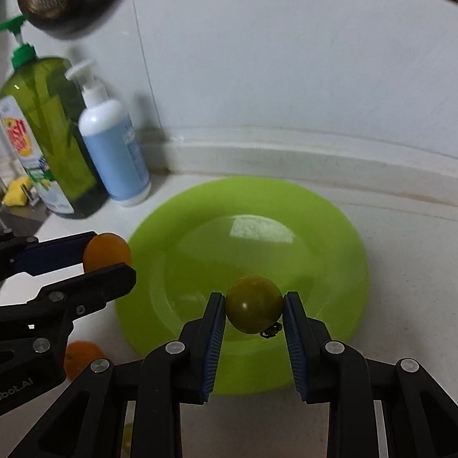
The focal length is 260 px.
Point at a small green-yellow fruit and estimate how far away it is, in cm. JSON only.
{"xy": [254, 308], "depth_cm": 11.1}
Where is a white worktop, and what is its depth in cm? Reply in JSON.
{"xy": [437, 277], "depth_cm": 20.3}
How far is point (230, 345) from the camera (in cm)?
17.5
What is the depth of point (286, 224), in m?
0.252
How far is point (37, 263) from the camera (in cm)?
10.7
